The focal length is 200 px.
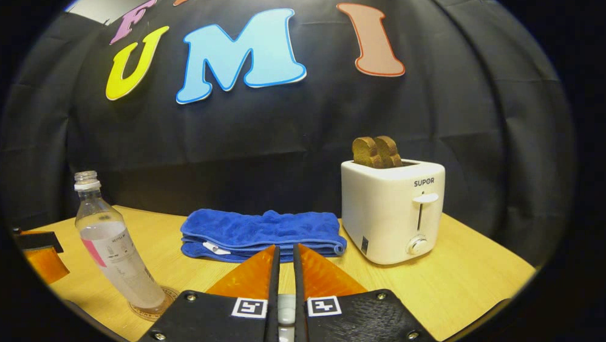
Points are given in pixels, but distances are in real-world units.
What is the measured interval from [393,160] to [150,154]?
0.61 m

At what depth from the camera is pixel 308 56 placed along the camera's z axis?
0.41 metres

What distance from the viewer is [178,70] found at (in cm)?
39.9

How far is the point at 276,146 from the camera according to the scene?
44.4 cm

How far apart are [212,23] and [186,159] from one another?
499mm

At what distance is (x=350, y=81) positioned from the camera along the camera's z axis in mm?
427

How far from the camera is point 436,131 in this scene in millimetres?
442

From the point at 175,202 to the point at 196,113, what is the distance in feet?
0.98

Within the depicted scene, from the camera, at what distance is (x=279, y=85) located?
41.7 cm

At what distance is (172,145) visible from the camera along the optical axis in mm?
434

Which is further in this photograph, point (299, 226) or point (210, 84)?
point (210, 84)

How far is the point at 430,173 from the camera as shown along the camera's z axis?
21.9 centimetres

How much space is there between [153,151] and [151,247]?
0.31 metres

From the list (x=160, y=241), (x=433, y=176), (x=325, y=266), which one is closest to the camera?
(x=325, y=266)

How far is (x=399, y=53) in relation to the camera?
16.52 inches

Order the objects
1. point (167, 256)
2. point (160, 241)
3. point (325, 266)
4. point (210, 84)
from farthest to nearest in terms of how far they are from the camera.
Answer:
point (210, 84) → point (160, 241) → point (167, 256) → point (325, 266)

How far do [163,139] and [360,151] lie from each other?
50.2cm

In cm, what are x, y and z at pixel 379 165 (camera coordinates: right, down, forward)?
(12.5, -1.0, 30.1)

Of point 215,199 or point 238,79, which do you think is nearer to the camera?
point 238,79

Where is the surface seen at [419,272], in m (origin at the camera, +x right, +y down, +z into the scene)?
(0.174, 0.169, 0.209)

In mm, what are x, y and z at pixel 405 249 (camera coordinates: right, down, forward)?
(150, 128, 232)

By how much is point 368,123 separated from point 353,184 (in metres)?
0.20

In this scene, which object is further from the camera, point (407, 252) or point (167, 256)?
point (167, 256)
